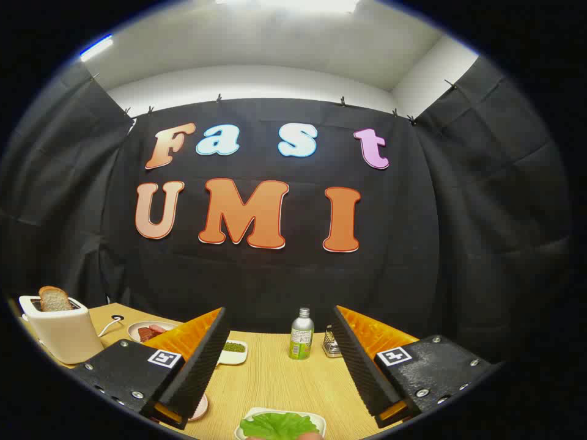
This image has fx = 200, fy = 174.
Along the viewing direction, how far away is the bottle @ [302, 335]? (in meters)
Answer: 0.435
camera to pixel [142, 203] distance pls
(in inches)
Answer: 33.4
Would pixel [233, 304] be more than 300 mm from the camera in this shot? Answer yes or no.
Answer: yes
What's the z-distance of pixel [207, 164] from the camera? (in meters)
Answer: 0.893
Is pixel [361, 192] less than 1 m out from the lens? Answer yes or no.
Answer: yes
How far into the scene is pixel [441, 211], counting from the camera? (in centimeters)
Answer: 75.5
